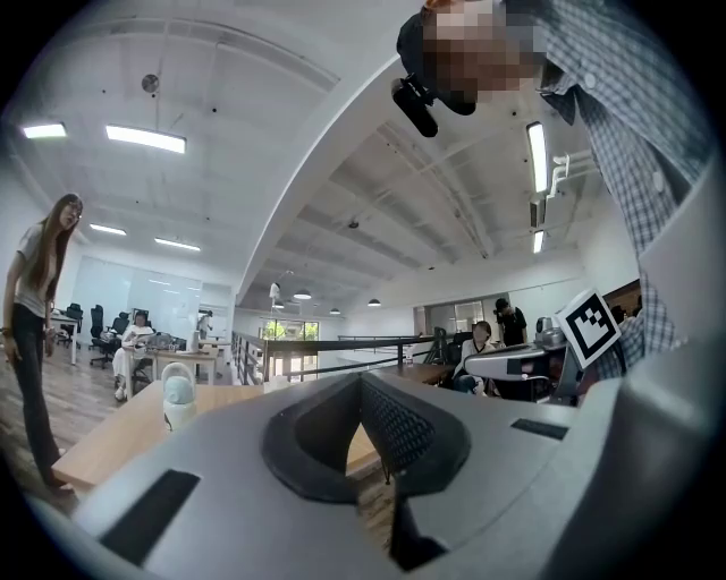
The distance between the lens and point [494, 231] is 145.8 inches.
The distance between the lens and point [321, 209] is 139.1 inches.
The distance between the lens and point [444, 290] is 231.4 inches.
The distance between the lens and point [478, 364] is 7.1 inches.
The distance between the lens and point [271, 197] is 119.8 inches.
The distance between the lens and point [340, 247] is 206.1 inches.
